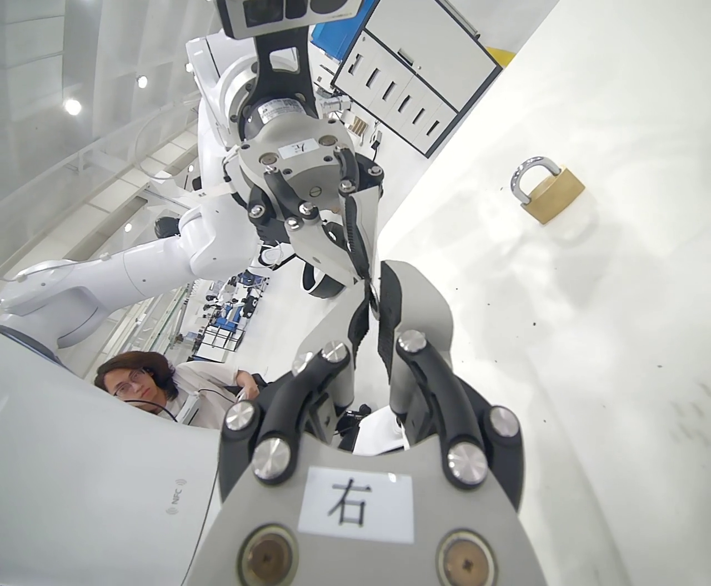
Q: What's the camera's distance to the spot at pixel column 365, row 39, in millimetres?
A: 1615 mm.
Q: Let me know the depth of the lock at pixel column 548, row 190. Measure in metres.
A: 0.221 m.
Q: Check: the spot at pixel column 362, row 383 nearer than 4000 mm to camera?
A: Yes.
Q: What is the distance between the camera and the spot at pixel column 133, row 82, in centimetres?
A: 354.3 cm.
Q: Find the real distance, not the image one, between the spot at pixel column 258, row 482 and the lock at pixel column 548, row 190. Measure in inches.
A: 10.9 in.
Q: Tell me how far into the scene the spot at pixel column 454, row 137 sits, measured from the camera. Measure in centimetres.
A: 45.1 cm.
